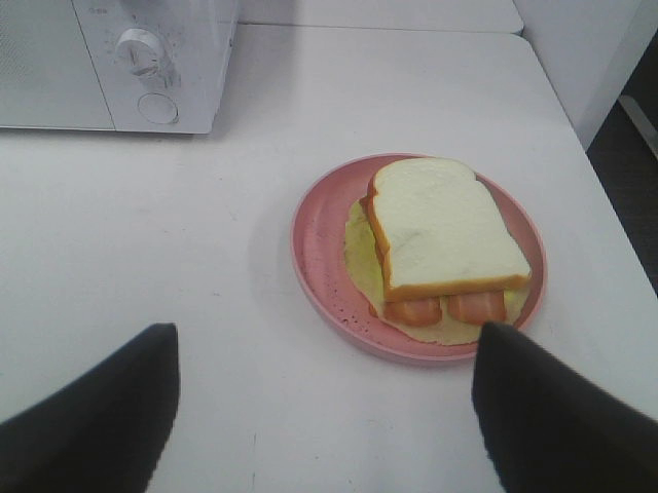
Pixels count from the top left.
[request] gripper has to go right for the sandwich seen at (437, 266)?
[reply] yes
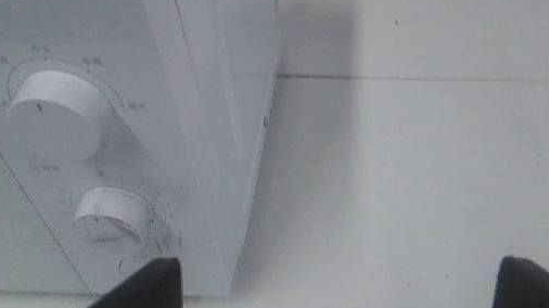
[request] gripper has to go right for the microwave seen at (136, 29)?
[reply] no
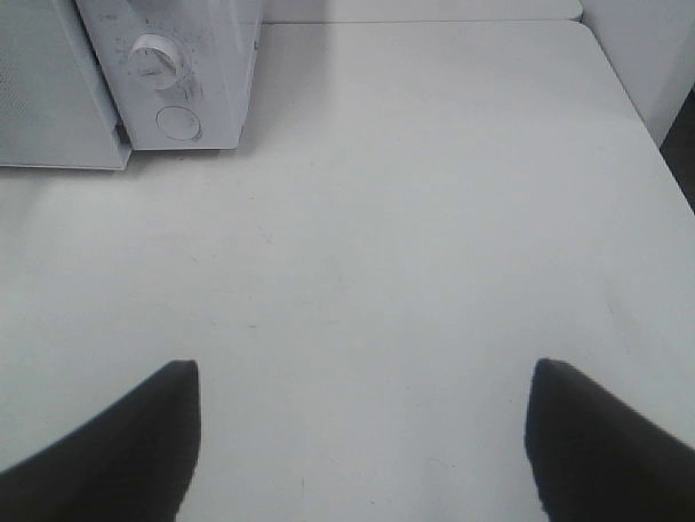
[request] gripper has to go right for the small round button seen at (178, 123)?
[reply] no
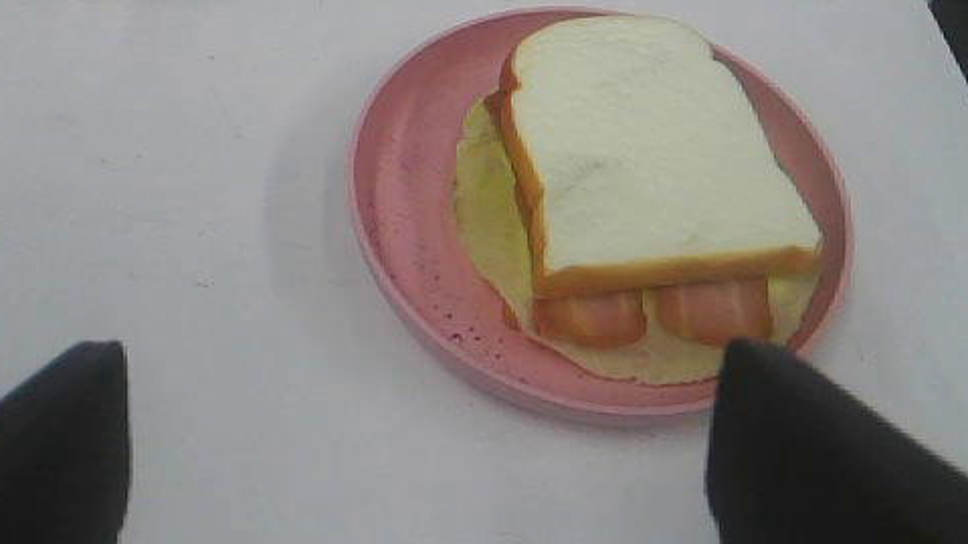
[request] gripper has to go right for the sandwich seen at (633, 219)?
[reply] yes
